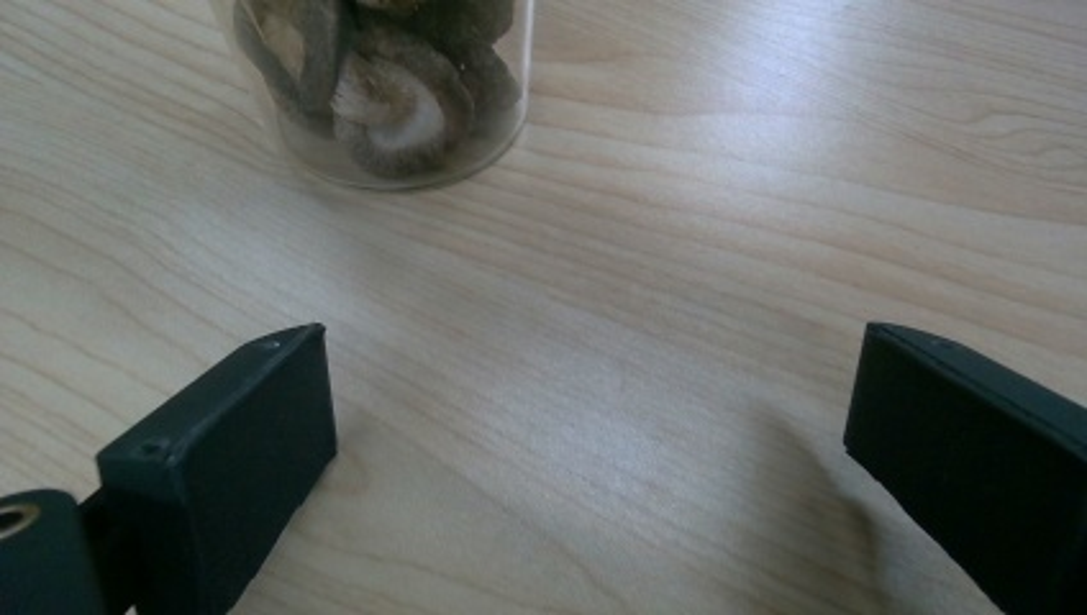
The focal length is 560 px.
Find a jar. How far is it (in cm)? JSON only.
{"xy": [390, 78], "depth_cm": 10.4}
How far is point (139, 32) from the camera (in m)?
0.146
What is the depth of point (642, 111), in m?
0.144
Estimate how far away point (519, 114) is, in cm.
13.1
